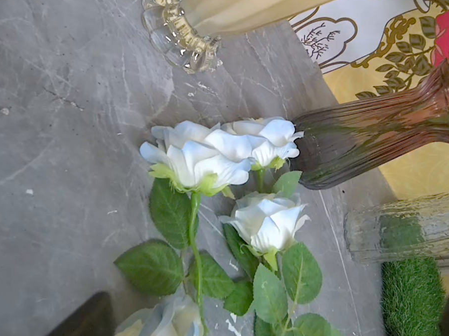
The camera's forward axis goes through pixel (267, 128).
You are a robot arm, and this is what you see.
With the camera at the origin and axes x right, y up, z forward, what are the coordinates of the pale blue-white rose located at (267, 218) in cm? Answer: (-0.4, -7.9, 29.7)
